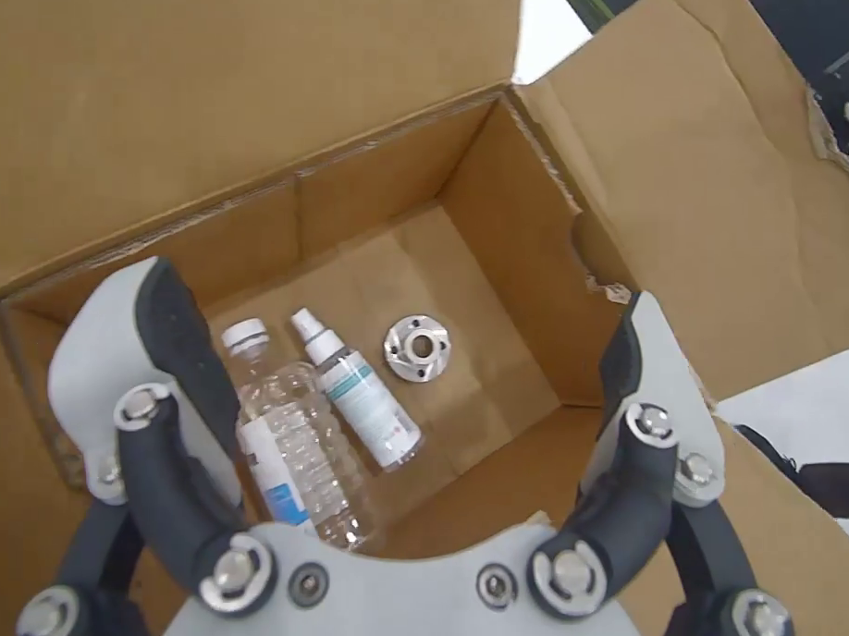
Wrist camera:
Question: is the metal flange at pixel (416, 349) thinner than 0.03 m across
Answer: no

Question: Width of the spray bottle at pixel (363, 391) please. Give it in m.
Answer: 0.038 m

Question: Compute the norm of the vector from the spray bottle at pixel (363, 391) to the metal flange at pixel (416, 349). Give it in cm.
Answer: 6.4 cm

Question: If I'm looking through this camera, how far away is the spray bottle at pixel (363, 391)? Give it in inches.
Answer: 12.6 in

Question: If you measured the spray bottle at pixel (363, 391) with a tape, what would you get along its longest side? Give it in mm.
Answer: 139 mm

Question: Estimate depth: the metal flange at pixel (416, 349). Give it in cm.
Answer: 36.6 cm

